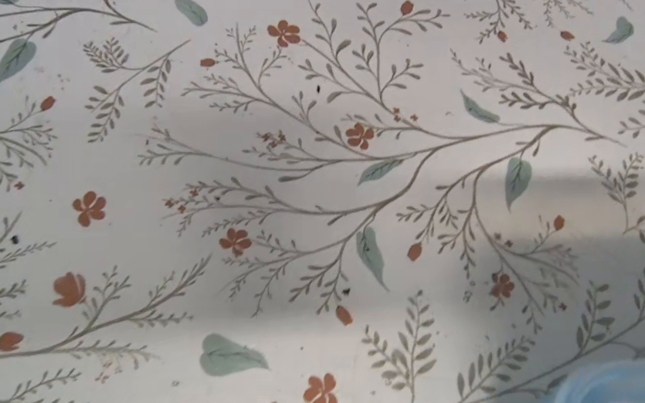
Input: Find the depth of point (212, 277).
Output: 25.2 centimetres.
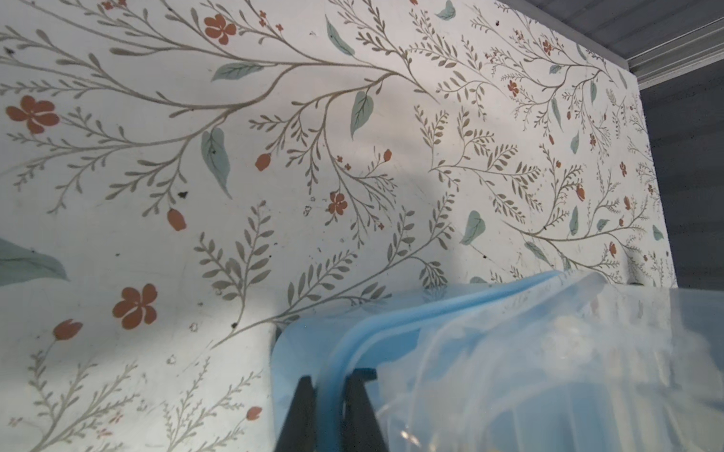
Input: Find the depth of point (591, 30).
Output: 45.6 centimetres.
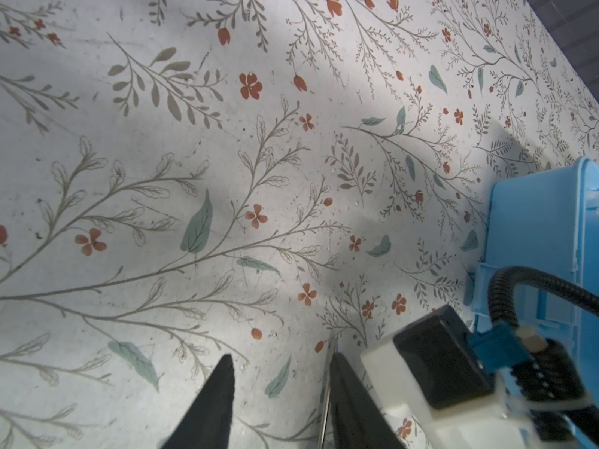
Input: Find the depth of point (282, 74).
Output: 17.6 centimetres.
